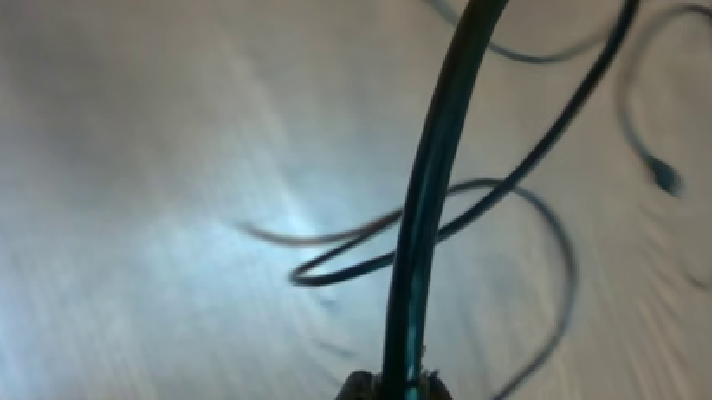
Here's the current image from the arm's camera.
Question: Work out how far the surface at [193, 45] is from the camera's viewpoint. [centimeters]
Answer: 33.0 centimeters.

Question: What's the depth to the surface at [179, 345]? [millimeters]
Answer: 347 millimeters.

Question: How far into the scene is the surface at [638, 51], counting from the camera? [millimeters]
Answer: 426 millimeters.

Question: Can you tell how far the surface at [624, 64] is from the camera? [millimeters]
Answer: 423 millimeters.

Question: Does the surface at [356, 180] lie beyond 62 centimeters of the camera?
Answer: No.

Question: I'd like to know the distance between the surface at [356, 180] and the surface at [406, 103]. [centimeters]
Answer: 6.2 centimeters.

